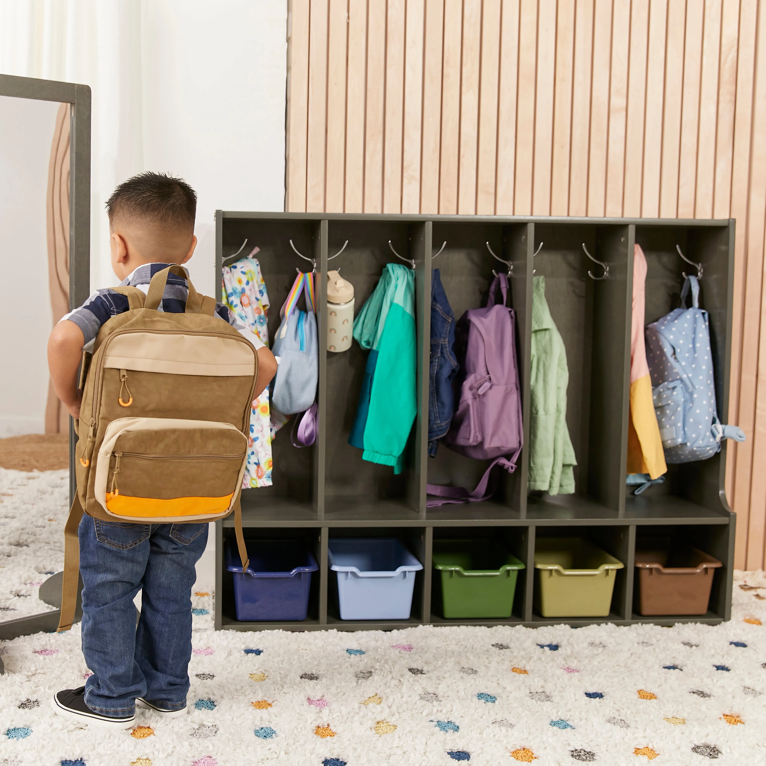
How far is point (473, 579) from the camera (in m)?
2.623
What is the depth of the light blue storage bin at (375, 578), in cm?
257.8
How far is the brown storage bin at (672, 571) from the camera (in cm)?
268.8
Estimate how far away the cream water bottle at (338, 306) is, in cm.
265.6
